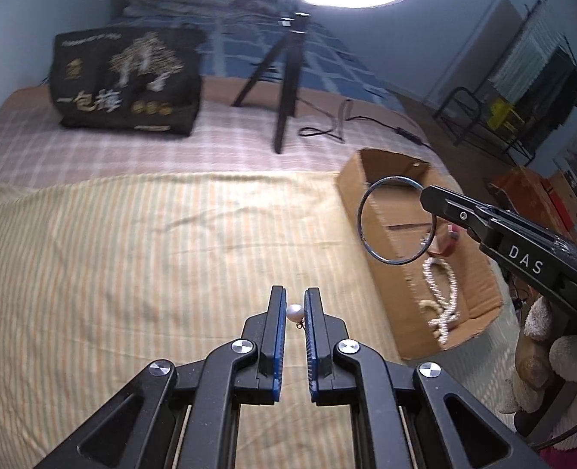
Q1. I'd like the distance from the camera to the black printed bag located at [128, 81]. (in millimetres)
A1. 248

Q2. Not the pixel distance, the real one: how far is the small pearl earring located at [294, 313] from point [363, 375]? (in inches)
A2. 2.3

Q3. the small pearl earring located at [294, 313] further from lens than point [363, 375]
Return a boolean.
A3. true

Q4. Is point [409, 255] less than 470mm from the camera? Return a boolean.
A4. true

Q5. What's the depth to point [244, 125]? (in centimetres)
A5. 37.9

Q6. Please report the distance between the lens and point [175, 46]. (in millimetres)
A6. 236

